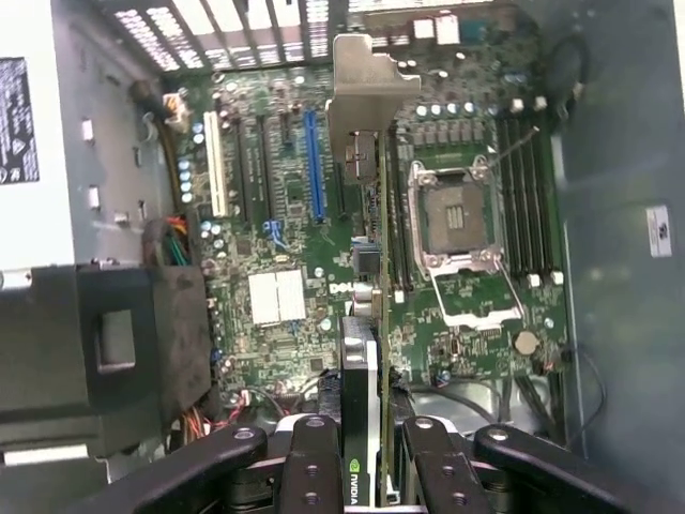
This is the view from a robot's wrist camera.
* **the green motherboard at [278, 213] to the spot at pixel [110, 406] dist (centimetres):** 19.4
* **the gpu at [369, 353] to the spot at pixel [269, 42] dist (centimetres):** 27.9
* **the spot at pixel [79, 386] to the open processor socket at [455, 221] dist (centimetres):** 29.2
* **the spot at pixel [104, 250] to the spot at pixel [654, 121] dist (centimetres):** 33.1
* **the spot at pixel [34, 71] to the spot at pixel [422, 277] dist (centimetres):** 29.2
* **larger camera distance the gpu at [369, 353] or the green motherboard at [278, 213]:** green motherboard
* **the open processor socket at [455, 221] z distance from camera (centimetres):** 36.2
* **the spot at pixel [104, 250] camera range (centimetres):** 24.2
